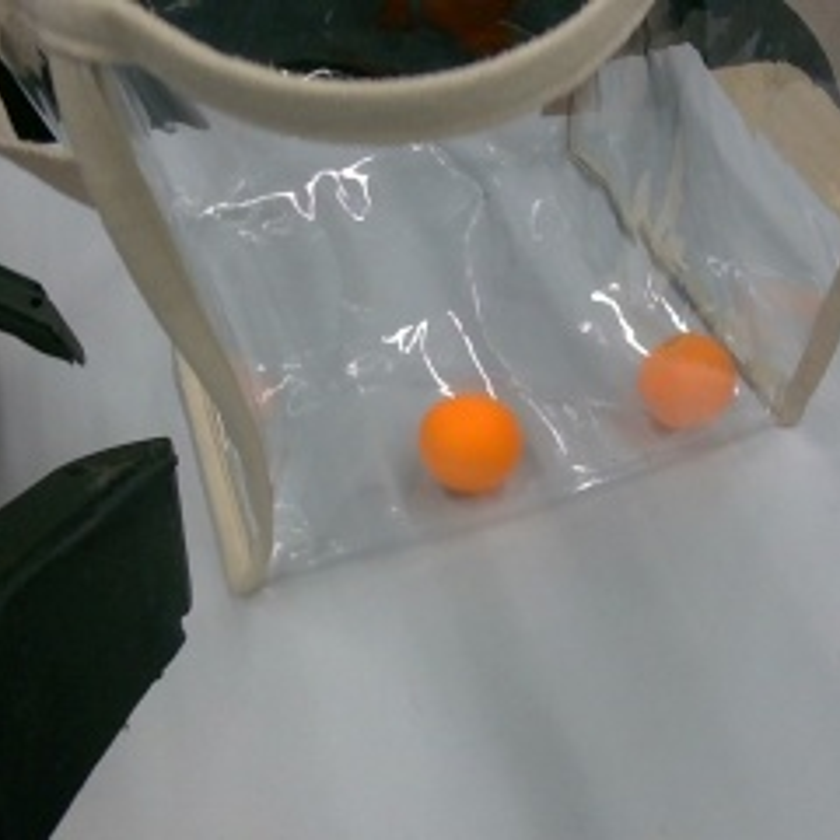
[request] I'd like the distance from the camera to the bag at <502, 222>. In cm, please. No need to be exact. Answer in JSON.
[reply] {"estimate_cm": 39}
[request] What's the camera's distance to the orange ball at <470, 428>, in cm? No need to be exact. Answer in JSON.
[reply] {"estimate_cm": 29}
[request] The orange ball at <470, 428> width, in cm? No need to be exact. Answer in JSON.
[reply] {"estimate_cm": 4}
